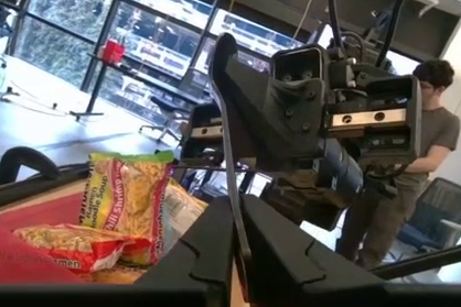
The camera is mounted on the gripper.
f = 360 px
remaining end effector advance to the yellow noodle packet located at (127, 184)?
0.294 m
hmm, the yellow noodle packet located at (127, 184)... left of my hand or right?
left
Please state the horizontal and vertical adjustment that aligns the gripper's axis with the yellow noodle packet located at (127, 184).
left: 0.106 m, down: 0.131 m
